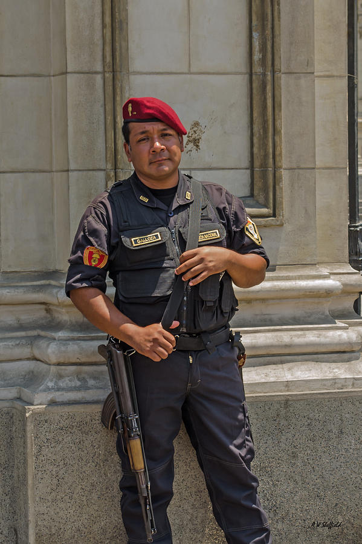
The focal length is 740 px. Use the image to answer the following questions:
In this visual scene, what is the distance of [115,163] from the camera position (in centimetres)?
416

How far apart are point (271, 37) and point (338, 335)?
1753 mm

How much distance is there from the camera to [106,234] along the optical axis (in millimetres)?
3359

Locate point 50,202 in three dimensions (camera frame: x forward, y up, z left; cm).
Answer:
(431, 41, 76)

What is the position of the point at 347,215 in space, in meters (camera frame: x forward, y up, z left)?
(4.58, 0.35, -1.03)

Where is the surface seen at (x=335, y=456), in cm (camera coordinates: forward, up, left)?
(411, -102, -86)

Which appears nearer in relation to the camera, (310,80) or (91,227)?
(91,227)

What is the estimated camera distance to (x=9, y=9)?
4215 millimetres

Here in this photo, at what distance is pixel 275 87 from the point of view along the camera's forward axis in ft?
14.0

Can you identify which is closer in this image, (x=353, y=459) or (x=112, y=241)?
(x=112, y=241)

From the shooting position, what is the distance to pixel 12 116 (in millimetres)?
4250

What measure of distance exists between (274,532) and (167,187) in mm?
2014

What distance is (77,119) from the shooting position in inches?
163

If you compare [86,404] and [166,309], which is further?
[86,404]

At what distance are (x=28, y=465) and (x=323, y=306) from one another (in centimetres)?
189

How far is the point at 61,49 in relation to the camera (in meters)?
4.15

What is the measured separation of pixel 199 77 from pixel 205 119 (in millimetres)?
240

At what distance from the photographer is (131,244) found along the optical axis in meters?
3.34

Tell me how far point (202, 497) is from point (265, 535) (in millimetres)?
572

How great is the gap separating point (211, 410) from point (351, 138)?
2250mm

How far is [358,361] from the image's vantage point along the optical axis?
431 cm
